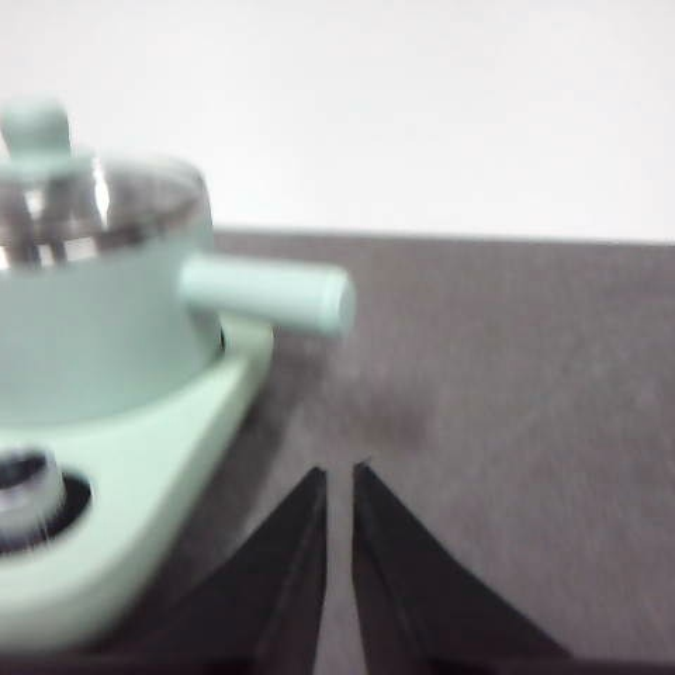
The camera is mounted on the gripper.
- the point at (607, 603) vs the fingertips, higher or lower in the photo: lower
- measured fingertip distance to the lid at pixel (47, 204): 9.6 inches
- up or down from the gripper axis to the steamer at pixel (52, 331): down
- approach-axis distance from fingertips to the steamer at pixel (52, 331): 6.1 inches
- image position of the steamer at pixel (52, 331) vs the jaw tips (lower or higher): higher
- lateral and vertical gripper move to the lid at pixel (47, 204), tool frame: left by 5.4 inches, up by 0.8 inches
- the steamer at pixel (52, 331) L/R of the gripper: left
